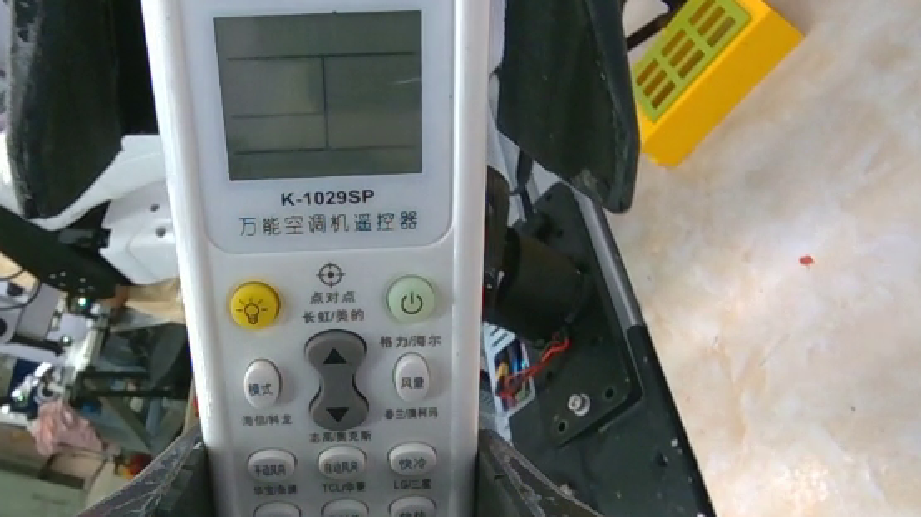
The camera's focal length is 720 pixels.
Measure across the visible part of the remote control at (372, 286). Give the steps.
True span ≈ 4.7 cm
Endpoints: (183, 286), (481, 286)
Span in the image = 481 - 183 = 298 px
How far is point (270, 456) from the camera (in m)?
0.124
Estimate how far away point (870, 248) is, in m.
0.322
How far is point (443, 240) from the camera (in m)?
0.111
